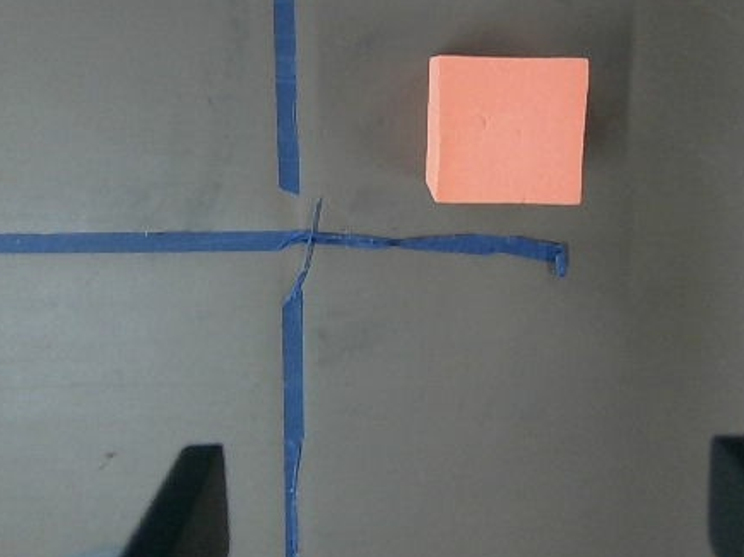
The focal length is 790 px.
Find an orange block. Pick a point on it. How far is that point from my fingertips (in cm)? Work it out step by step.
Where the fingertips would meet: pixel (462, 459), depth ≈ 16.0 cm
Orange block: pixel (505, 115), depth ≈ 31.9 cm
Ahead = object depth - fingertip depth = 31.9 - 16.0 = 15.9 cm
Right of the fingertips ≈ 2.9 cm
Down from the fingertips ≈ -8.1 cm
Total distance = √(ahead² + right² + down²) = √(15.9² + 2.9² + (-8.1)²) = 18.1 cm
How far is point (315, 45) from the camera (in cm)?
37.3
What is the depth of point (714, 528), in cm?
14.4
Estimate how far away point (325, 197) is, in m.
0.383
